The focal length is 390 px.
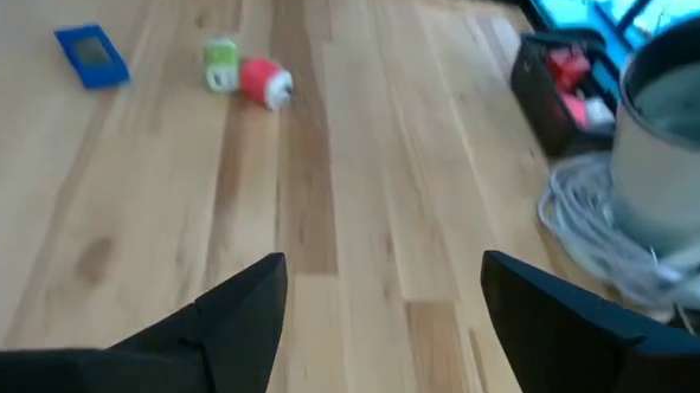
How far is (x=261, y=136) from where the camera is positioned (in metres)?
0.322

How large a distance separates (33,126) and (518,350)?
1.130ft

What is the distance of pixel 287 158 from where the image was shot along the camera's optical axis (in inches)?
12.38

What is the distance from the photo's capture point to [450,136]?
37.4 cm

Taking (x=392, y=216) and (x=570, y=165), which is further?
(x=570, y=165)

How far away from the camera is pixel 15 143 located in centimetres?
26.9

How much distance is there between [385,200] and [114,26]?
30.5cm

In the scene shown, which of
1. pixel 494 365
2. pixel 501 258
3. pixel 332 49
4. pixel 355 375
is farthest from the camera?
pixel 332 49

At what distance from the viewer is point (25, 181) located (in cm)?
25.5

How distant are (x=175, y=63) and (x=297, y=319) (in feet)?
0.856

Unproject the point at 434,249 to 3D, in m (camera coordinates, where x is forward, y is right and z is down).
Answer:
(0.293, 0.065, 0.041)

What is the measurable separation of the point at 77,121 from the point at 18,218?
8.8 cm

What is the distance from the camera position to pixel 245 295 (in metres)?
0.076

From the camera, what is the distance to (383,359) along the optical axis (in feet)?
0.779

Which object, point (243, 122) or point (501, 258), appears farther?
point (243, 122)

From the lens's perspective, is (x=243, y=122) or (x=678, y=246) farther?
(x=243, y=122)

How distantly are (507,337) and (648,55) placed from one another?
242mm

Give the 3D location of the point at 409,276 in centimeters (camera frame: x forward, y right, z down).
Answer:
(27.5, 4.3, 5.8)

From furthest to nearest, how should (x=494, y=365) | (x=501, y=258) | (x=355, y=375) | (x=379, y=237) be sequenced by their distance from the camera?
(x=379, y=237), (x=494, y=365), (x=355, y=375), (x=501, y=258)

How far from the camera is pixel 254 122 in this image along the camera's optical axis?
13.00 inches

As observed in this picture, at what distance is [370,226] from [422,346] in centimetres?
9.3

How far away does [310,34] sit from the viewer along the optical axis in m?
0.422

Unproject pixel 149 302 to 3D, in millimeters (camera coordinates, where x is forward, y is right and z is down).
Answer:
(228, -119, 63)
